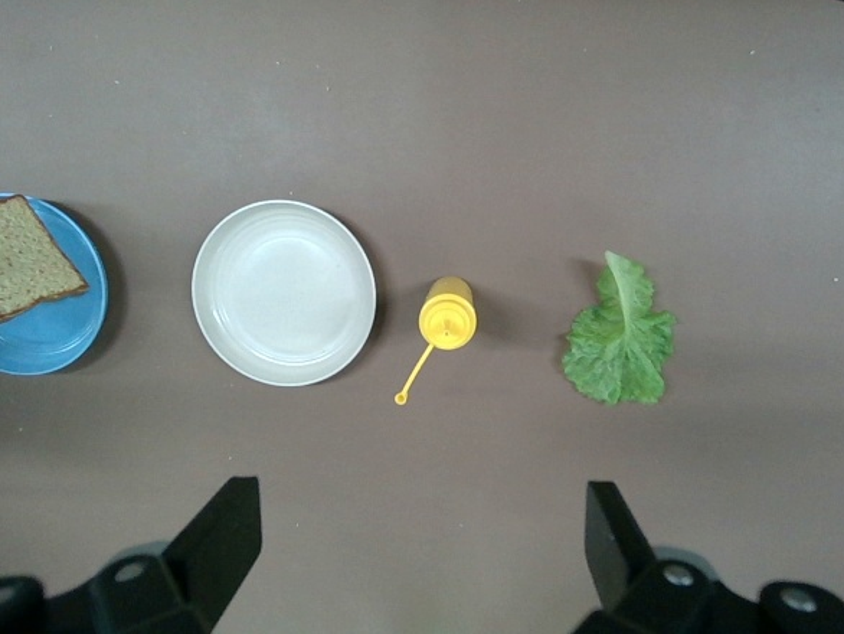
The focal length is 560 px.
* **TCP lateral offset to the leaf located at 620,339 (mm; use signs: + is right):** +176
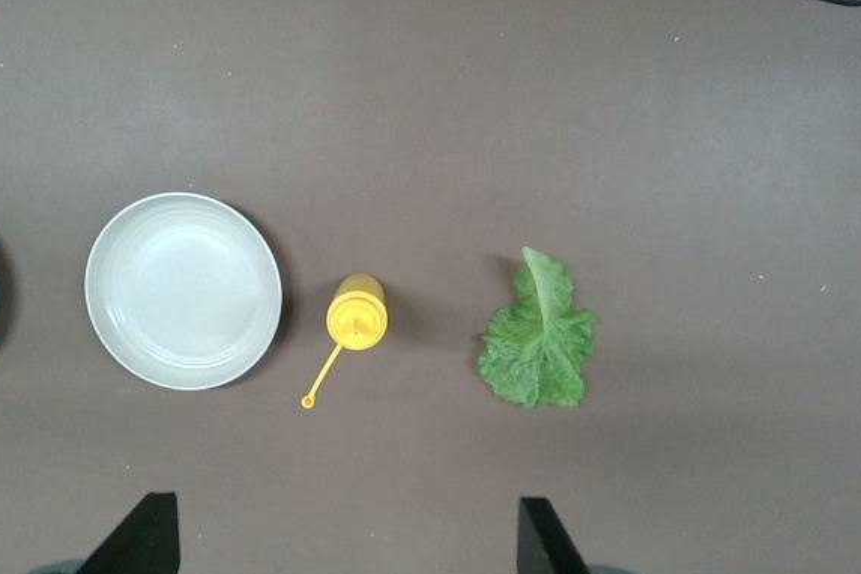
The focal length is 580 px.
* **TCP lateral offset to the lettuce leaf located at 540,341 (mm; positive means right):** +162
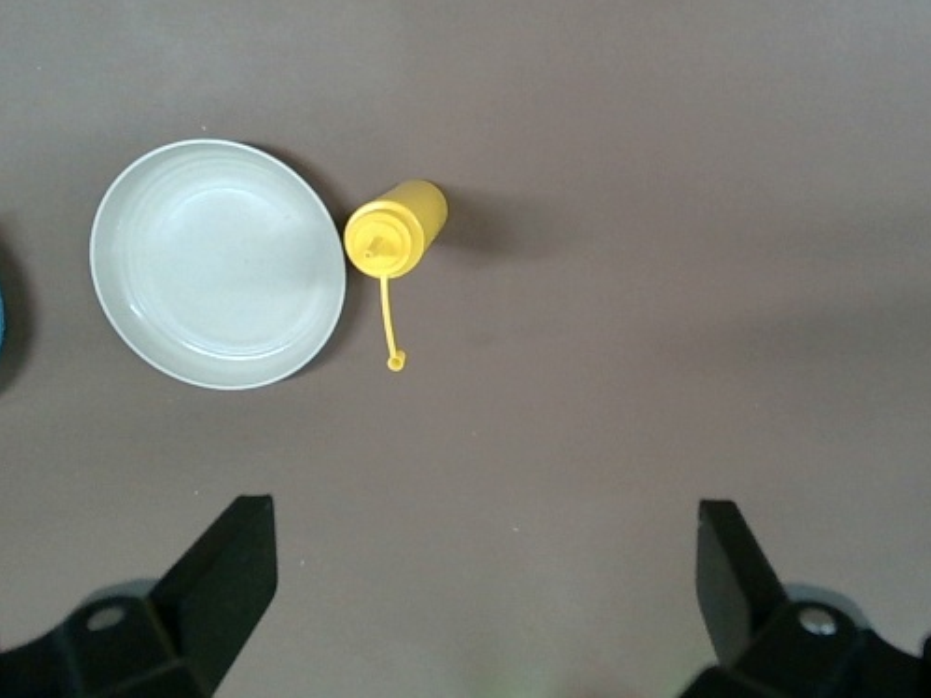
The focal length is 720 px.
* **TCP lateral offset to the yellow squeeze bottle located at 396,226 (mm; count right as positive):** -68
